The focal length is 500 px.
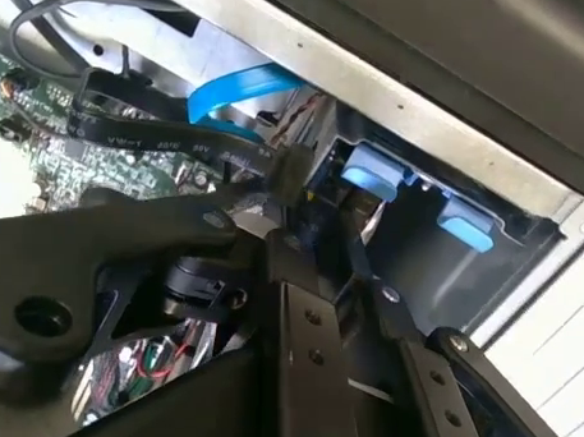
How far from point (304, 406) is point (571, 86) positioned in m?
0.10

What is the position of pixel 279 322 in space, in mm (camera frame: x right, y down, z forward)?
(-2, 18, 84)

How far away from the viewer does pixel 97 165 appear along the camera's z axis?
0.30 meters

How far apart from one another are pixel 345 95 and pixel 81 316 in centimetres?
8.3

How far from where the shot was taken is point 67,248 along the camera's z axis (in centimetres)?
7.9

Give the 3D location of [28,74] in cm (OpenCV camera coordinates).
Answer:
(-14.4, -7.8, 28.1)

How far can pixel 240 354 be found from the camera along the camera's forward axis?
0.273 feet

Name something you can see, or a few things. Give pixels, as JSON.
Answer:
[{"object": "black wire plug", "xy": [292, 180]}]

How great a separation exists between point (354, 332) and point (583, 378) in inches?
13.40

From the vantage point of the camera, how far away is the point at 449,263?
196 mm

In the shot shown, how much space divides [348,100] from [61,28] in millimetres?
223

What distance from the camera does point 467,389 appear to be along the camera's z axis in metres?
0.10

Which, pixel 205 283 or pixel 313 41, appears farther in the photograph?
pixel 313 41

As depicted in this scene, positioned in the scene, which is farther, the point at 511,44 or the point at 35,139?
the point at 35,139

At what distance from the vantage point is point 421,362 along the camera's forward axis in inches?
3.52

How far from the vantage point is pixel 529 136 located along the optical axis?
125 mm

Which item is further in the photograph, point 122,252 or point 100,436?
point 122,252

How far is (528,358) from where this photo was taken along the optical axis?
0.36 metres
